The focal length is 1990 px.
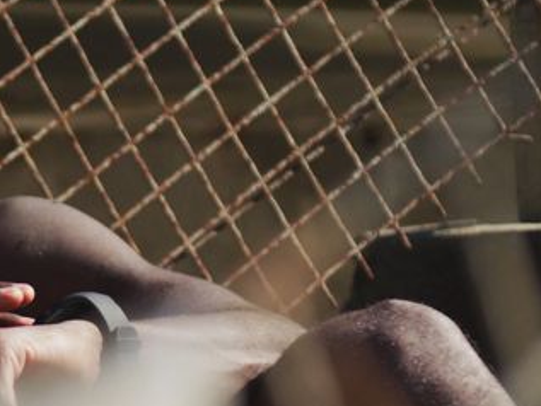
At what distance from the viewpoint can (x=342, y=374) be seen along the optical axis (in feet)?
7.03

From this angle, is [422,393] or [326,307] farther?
[326,307]

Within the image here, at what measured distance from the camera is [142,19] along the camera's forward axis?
4.77 m

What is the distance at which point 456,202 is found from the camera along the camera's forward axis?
17.3ft

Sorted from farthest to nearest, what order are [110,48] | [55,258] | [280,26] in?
[110,48] → [280,26] → [55,258]

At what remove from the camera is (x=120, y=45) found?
4.86 metres

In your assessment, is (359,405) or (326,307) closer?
(359,405)

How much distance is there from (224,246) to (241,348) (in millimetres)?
2684

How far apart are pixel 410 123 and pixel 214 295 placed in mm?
2989

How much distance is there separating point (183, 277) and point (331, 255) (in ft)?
7.00

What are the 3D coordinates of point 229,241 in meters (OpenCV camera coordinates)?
(-0.10, 0.10, 5.02)

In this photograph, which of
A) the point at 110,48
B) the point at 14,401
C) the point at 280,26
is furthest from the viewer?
the point at 110,48

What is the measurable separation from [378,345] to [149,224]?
288 centimetres

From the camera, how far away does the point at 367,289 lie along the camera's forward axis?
4.03 metres

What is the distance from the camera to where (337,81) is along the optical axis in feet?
17.5

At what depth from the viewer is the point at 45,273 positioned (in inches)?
106

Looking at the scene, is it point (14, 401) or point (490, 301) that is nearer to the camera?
point (14, 401)

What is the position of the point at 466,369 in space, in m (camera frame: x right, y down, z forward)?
(0.21, 0.18, 2.15)

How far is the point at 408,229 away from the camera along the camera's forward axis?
3.97 meters

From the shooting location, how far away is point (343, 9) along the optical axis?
198 inches

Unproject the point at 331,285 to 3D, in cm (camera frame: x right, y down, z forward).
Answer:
(15, 20, 497)

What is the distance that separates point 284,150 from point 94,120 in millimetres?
558

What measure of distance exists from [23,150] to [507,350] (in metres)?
1.03
